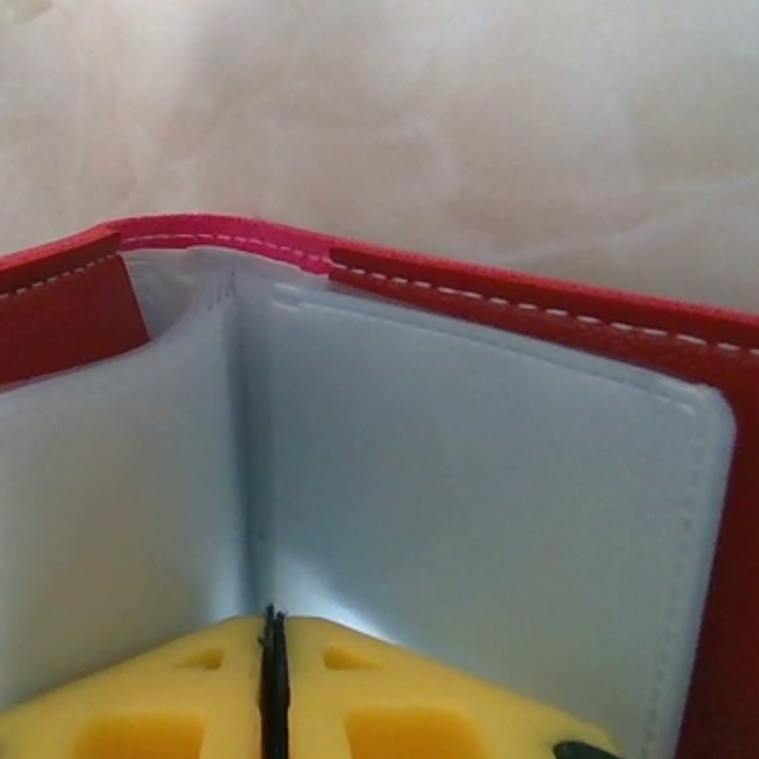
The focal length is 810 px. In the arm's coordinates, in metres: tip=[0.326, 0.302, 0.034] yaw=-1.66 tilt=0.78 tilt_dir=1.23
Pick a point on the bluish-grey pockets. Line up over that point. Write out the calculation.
Bluish-grey pockets: at (476, 463)
Going straight down, the gripper lands at: (332, 619)
Gap right in the image ~ 0.019 m
Gap up in the image ~ 0.026 m
Image right, in the arm's axes = (cos(yaw), sin(yaw)) = (cos(-1.66), sin(-1.66)) = (-0.089, -0.996)
Image up, in the arm's axes = (-sin(yaw), cos(yaw)) = (0.996, -0.089)
Move = gap right * image right + gap up * image up = 0.019 * (-0.089, -0.996) + 0.026 * (0.996, -0.089) = (0.024, -0.021) m
Target = tip + move = (0.326, 0.302) + (0.024, -0.021) = (0.350, 0.281) m
Length of the move = sqrt(0.024**2 + (-0.021)**2) = 0.032 m
Lined up already (within 0.02 m)? 0.032 >= 0.02, so no
